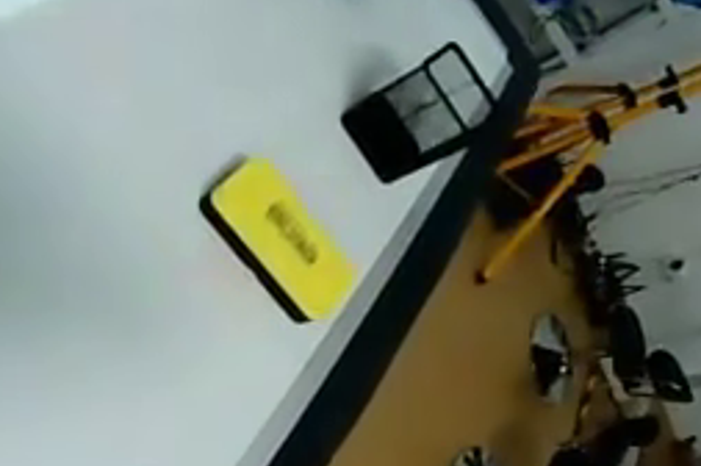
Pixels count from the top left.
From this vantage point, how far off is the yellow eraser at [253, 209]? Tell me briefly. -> Looking through the camera, the yellow eraser at [253, 209] is about 36.1 centimeters away.
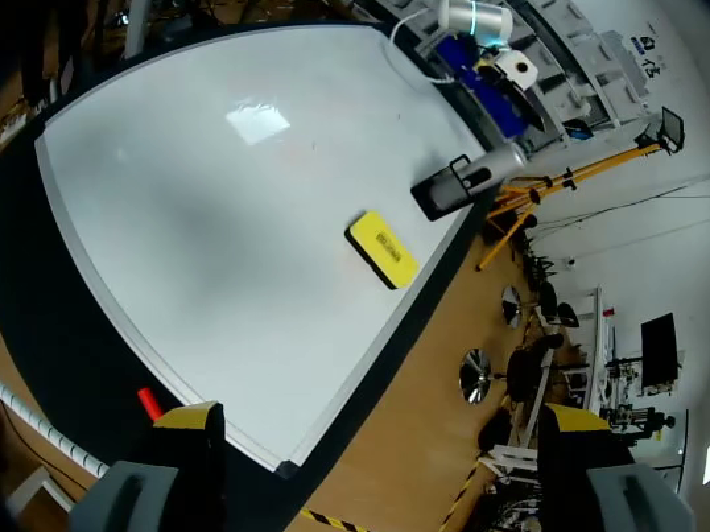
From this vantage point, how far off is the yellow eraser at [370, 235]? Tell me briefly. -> Looking through the camera, the yellow eraser at [370, 235] is about 36.1 centimeters away.
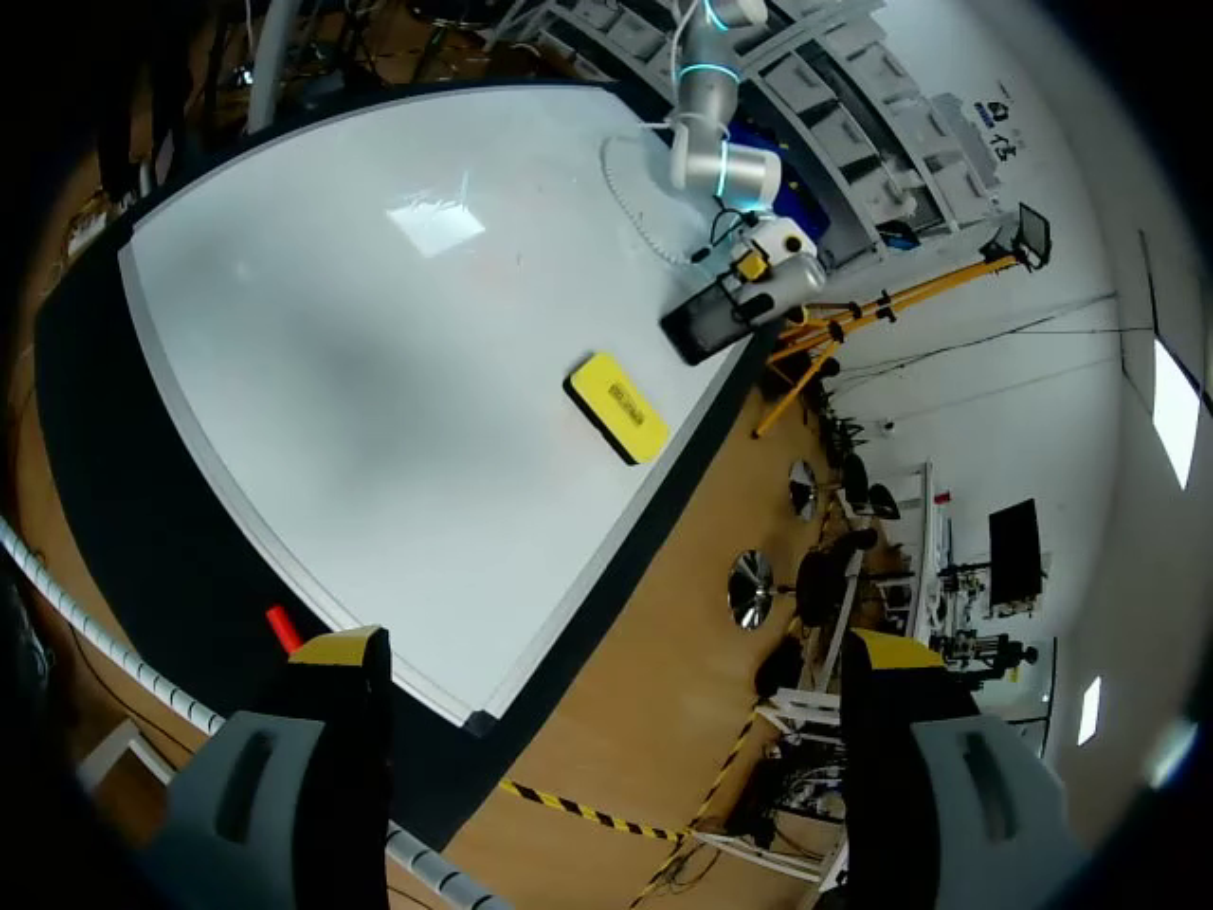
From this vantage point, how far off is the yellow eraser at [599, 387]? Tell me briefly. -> Looking through the camera, the yellow eraser at [599, 387] is about 36.1 centimeters away.
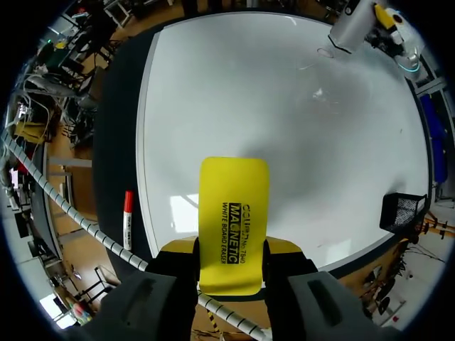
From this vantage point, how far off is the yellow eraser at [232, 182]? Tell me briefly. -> Looking through the camera, the yellow eraser at [232, 182] is about 9.6 centimeters away.
